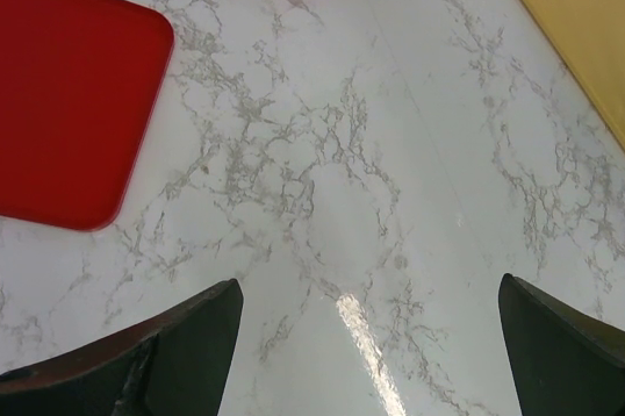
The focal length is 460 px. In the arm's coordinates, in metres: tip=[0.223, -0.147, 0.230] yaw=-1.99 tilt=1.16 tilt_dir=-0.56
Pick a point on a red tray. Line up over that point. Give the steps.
Red tray: at (80, 54)
Going straight down, the gripper lands at: (285, 327)
Error right in the picture ~ -0.165 m
Error up in the picture ~ 0.201 m
Picture right, in the arm's axes = (cos(yaw), sin(yaw)) = (cos(-1.99), sin(-1.99)) = (-0.407, -0.913)
Picture up, in the arm's axes = (-sin(yaw), cos(yaw)) = (0.913, -0.407)
Move = error right * picture right + error up * picture up = -0.165 * (-0.407, -0.913) + 0.201 * (0.913, -0.407) = (0.251, 0.069) m
Goal = tip + move = (0.223, -0.147) + (0.251, 0.069) = (0.474, -0.078) m
Length of the move = sqrt(0.251**2 + 0.069**2) = 0.260 m
Lined up before the move (within 0.02 m)? 0.260 >= 0.02, so no
